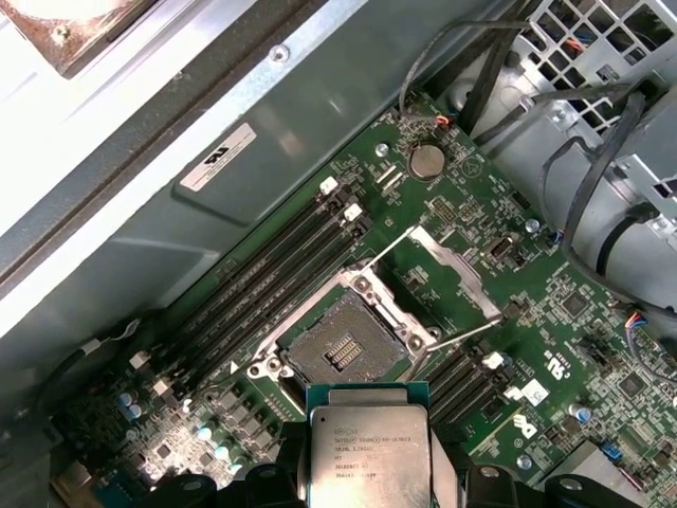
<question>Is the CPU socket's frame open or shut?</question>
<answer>Open</answer>
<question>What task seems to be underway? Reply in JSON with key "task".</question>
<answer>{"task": "installing or removing a computer processor"}</answer>
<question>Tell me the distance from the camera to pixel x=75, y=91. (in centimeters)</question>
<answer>27.6</answer>
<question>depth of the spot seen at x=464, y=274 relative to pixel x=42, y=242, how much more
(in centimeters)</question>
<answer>14.4</answer>
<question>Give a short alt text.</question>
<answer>Gripper holding a processor above a green motherboard</answer>
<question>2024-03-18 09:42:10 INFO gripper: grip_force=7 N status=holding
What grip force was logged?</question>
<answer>7 N</answer>
